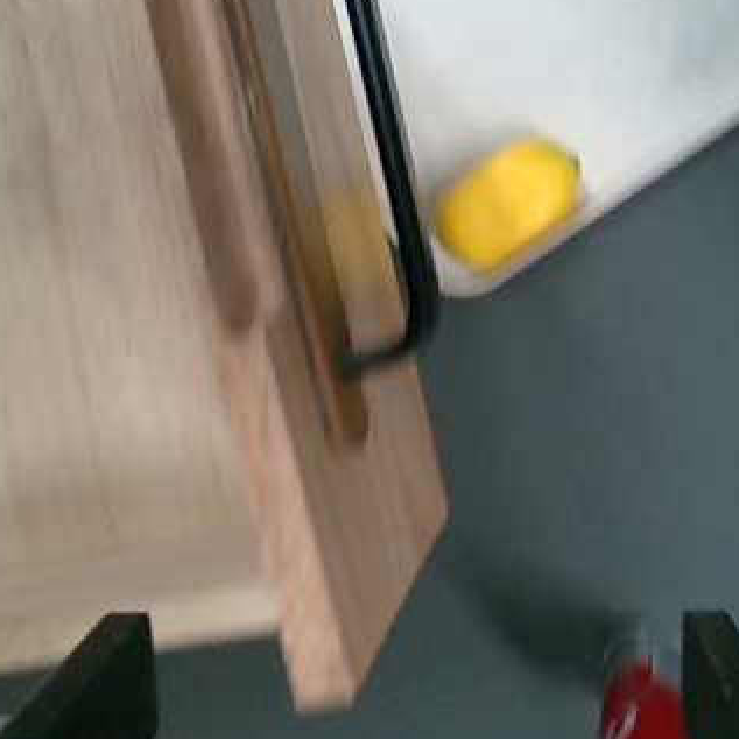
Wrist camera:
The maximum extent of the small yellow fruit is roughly 3.1 in.
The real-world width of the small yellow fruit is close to 1.9 in.
